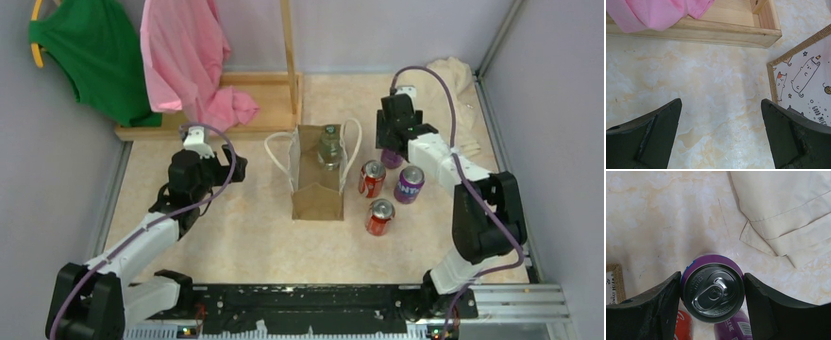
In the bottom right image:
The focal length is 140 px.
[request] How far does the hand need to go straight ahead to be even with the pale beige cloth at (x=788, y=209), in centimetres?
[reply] 10.8 centimetres
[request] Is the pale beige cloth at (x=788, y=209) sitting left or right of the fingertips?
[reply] right
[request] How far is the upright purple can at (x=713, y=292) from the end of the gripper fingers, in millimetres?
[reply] 29 millimetres
